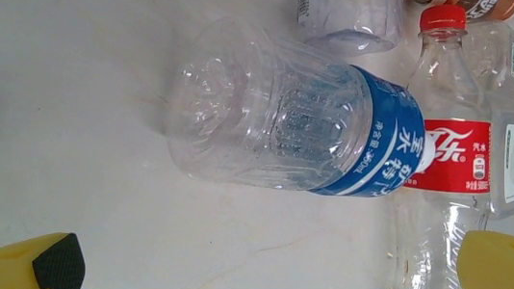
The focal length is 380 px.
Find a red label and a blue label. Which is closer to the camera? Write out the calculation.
Red label: at (459, 169), depth ~ 23.4 cm
Blue label: at (389, 159), depth ~ 17.7 cm
Depths: 17.7 < 23.4
Closer to the camera: blue label
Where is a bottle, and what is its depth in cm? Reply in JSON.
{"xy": [506, 65], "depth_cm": 27.9}
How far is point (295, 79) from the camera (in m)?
0.142
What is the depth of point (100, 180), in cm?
15.3
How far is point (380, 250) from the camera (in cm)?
27.1
